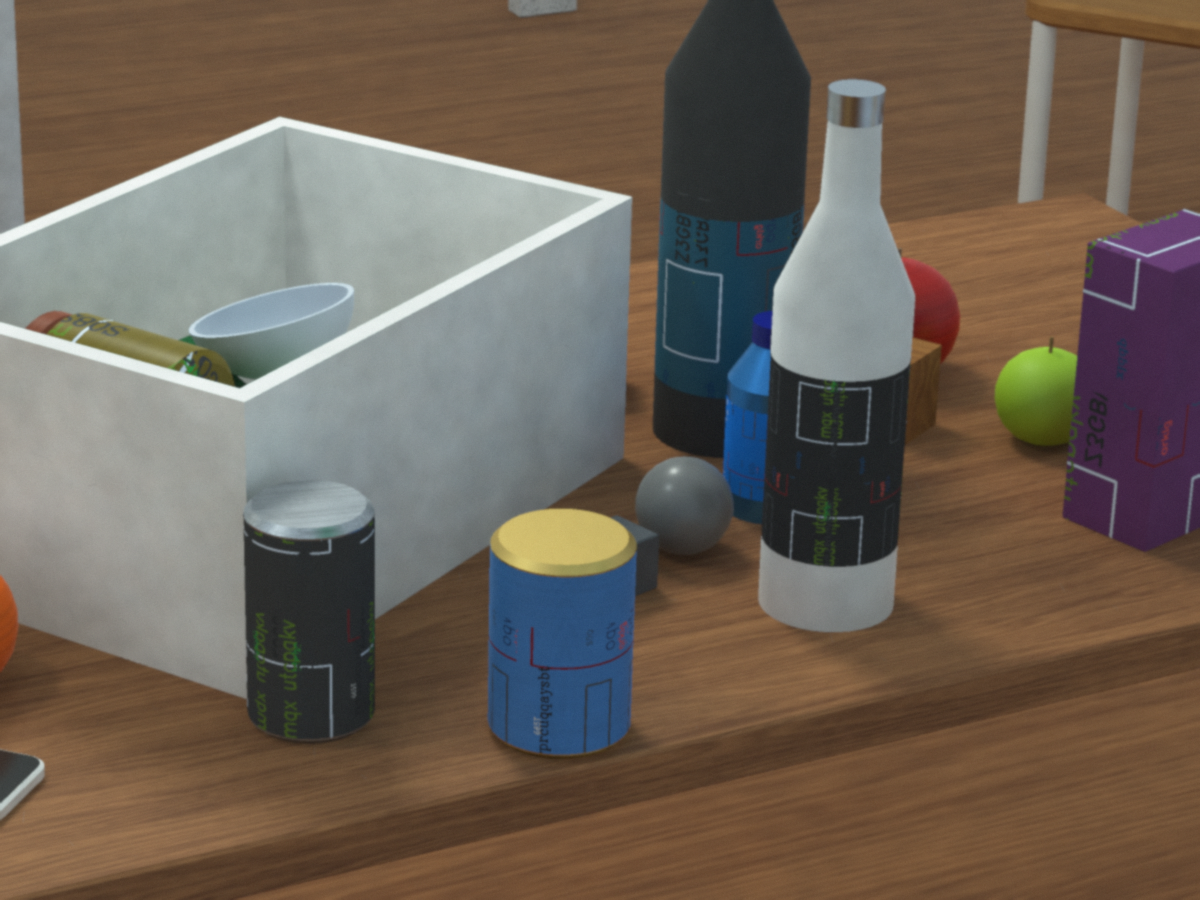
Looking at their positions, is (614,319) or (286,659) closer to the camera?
(286,659)

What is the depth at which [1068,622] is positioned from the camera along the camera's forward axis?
1.804 meters

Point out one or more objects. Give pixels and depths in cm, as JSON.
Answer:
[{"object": "bottle", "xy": [838, 392], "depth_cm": 172.8}, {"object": "bowl", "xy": [275, 327], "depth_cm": 179.7}]

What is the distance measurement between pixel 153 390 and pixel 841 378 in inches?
14.32

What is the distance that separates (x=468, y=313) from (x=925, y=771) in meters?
1.263

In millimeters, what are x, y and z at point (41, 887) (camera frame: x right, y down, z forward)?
(-263, 206, 1522)

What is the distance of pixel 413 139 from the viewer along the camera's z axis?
14.970 ft

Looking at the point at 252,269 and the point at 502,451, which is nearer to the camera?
the point at 502,451

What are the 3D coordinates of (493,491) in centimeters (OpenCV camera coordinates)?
(-6.1, 2.4, 186.6)

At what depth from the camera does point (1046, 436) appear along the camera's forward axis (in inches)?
78.97

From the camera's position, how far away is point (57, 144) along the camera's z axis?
450.2 cm

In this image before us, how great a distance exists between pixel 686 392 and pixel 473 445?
20.1 cm

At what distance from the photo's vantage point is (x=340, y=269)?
80.61 inches

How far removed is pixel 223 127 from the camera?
459.0 centimetres

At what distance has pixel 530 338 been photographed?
186.1 cm

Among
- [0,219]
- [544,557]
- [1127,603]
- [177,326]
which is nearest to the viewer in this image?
[544,557]

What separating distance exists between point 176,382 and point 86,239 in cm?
26.9

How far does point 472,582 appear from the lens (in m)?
1.830
